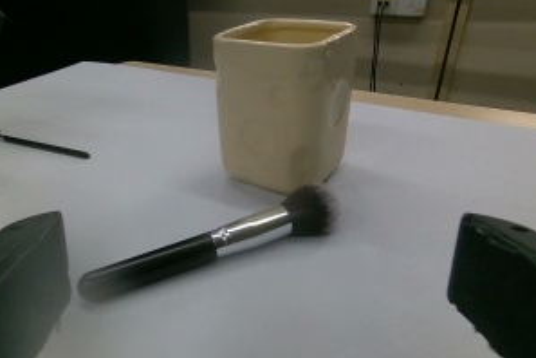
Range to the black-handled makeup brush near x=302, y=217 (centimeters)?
Maybe 24.3 centimeters.
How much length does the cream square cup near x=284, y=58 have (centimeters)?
around 13.6 centimeters
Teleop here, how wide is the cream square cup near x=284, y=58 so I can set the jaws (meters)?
0.095 meters, roughly.
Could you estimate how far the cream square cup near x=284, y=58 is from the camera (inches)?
About 9.2 inches from the camera.
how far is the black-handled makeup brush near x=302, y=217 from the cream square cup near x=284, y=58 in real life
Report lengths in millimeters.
My estimate is 97 millimeters.
